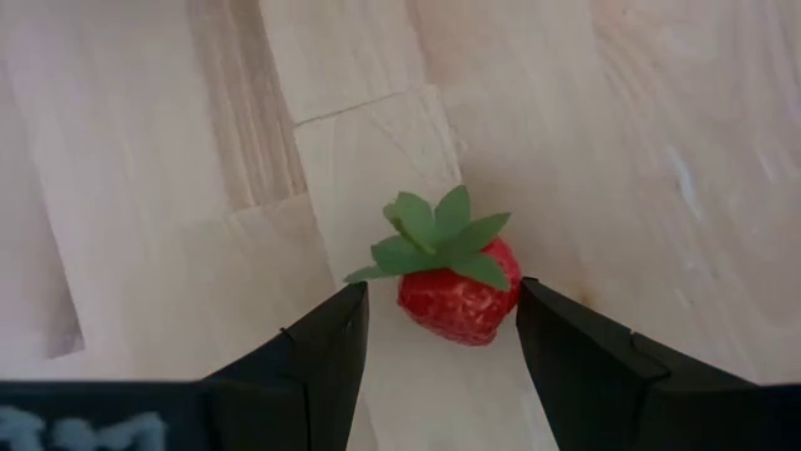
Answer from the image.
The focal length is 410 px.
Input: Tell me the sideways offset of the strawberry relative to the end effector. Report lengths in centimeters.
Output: Right: 0.3 centimetres
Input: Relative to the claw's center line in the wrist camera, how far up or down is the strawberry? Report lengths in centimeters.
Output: Up: 1.1 centimetres
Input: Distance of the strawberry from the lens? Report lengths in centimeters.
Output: 10.4 centimetres
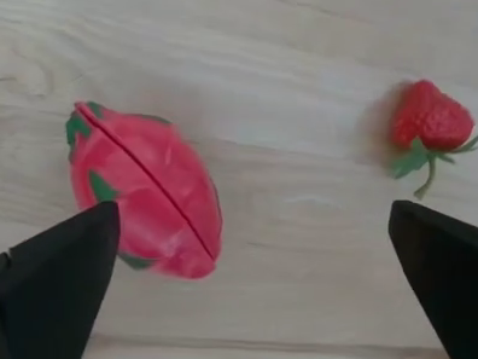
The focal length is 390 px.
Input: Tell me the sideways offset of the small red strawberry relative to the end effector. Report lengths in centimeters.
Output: Right: 8.4 centimetres
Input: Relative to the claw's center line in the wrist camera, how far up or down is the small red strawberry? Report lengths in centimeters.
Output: Up: 0.8 centimetres
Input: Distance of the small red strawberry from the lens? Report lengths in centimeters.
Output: 17.4 centimetres
